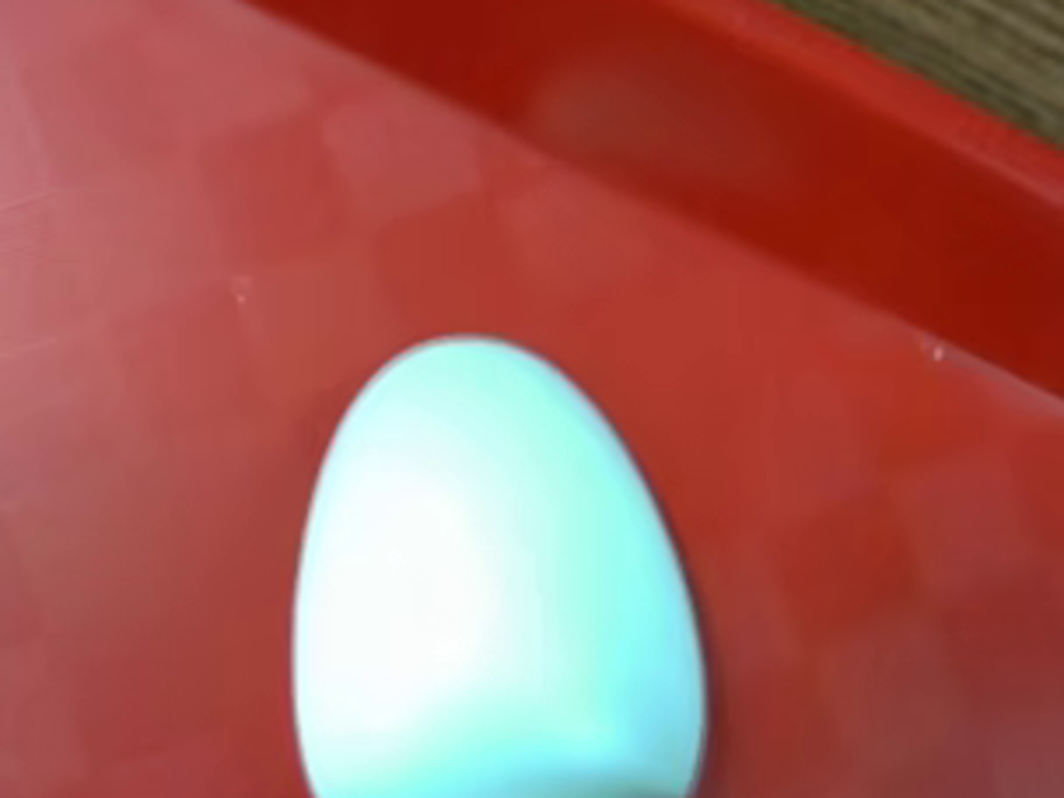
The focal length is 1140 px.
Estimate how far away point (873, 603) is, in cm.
10.6
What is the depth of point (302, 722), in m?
0.097
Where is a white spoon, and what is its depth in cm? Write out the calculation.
Location: (498, 680)
Endpoints: (299, 714), (701, 714)
Size in pixels = 701 - 299 = 402 px
Real size ≈ 3.4 cm
Distance = focal length · real size / size in pixels = 1140 · 3.4 / 402 = 9.6 cm
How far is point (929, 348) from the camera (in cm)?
10.8
